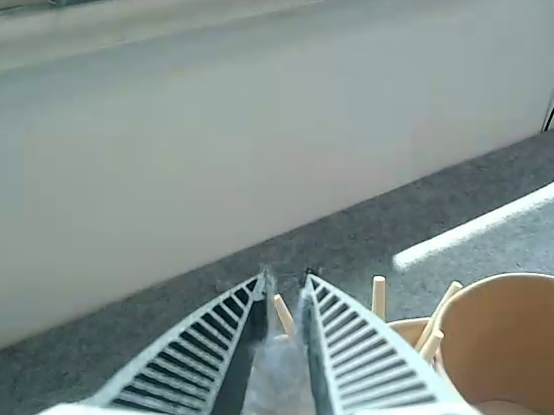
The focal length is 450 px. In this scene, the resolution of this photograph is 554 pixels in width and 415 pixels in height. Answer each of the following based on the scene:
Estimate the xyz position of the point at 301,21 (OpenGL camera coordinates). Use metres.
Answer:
(0.021, 0.155, -0.384)

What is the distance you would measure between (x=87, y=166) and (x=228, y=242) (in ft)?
0.543

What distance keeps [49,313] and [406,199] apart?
1.307 ft

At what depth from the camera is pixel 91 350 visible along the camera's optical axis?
16.22 inches

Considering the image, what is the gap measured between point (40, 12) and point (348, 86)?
26.7 cm

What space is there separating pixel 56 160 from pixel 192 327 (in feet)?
0.987

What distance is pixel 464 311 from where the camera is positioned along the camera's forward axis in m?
0.187

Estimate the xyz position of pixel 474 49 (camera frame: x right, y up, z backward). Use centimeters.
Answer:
(21.3, 17.0, -49.2)

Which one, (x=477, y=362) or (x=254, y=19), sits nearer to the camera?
(x=477, y=362)

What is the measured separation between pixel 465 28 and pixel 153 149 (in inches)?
13.29

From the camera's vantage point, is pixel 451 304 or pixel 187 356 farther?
pixel 451 304

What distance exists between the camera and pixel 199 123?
394 millimetres

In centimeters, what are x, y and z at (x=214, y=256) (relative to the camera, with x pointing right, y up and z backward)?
(-6.7, -5.2, -48.4)

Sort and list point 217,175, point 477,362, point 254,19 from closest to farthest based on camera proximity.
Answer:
point 477,362 → point 254,19 → point 217,175

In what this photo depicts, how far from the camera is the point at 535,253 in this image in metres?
0.445

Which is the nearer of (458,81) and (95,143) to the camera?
(95,143)

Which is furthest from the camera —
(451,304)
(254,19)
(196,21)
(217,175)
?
(217,175)

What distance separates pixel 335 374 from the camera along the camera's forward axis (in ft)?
0.296

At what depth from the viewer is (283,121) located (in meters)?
0.432

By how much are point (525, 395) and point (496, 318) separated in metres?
0.053

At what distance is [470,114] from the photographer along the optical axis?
545mm

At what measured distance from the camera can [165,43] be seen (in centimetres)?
34.3

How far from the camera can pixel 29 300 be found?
0.412 meters
